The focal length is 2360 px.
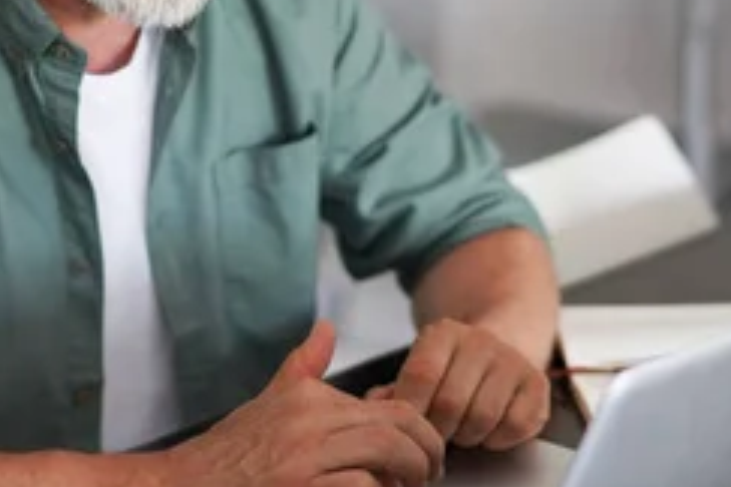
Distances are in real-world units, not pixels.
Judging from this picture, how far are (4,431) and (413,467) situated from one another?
0.47m

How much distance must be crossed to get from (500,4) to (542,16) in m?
0.10

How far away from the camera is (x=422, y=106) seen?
1897 millimetres

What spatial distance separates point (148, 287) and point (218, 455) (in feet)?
1.42

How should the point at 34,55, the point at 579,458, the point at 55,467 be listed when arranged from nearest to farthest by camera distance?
the point at 579,458 < the point at 55,467 < the point at 34,55

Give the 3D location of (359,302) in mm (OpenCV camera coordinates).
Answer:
(-8, 76, 3065)

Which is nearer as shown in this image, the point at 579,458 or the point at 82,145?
the point at 579,458

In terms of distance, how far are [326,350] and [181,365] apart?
38 cm

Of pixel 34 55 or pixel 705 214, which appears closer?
pixel 34 55

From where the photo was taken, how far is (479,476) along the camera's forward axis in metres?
1.44

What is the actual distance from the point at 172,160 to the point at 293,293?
0.16 m

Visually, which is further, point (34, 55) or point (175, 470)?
point (34, 55)

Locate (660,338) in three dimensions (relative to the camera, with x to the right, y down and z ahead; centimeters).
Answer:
(21, 7, 167)

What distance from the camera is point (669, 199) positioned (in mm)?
2176

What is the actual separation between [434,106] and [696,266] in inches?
9.6

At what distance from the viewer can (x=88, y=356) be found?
1.71m

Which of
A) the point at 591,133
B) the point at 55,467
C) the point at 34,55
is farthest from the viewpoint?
the point at 591,133

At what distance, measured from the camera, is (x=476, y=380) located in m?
1.48

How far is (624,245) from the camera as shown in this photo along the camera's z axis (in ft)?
7.07

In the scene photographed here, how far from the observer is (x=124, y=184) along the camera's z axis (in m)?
1.72

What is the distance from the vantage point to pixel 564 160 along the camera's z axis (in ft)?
7.06

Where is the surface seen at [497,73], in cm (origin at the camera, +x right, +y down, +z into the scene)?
(24, -31, 431)

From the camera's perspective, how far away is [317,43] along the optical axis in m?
1.82
